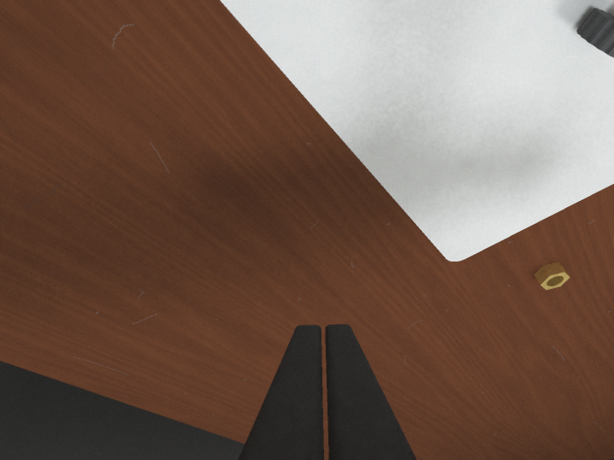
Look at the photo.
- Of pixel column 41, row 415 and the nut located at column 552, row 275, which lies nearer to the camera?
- The nut located at column 552, row 275
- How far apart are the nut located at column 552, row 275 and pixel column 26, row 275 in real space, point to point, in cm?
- Approx. 29.6 cm
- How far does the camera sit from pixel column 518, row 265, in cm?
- Approx. 28.8 cm
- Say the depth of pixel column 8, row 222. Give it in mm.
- Approx. 208 mm
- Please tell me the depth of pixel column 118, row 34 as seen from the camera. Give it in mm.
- Approx. 156 mm
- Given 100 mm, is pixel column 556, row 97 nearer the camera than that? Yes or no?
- No
